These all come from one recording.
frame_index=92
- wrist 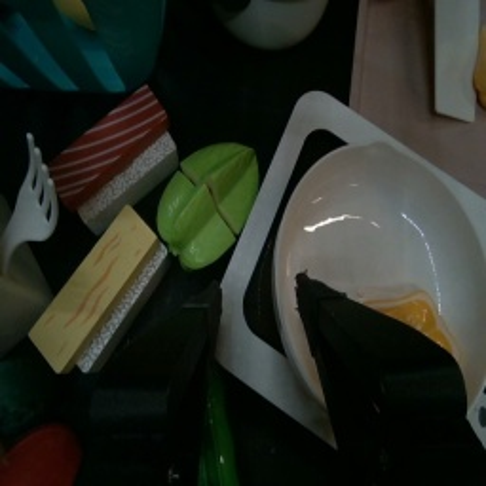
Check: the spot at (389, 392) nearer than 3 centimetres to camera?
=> no
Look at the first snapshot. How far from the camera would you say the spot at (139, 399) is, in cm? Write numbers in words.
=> seven centimetres
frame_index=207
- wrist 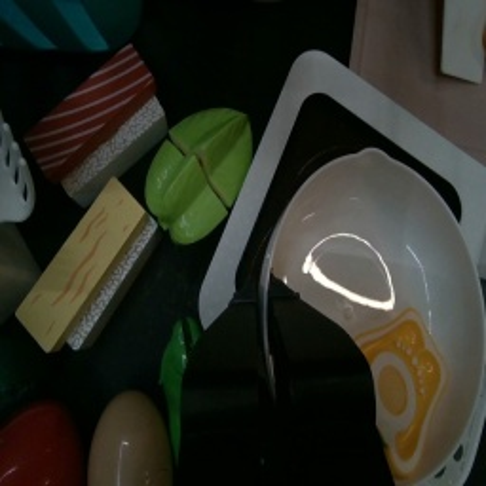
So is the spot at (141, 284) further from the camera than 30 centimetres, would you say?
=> no
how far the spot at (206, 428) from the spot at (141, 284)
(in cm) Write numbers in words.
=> thirteen centimetres
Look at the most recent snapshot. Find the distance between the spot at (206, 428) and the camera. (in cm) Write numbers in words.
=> seven centimetres
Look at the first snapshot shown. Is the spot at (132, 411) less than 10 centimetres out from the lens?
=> yes
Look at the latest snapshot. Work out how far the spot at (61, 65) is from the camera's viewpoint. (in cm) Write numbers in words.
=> twenty centimetres
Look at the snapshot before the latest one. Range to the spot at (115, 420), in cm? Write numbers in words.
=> seven centimetres
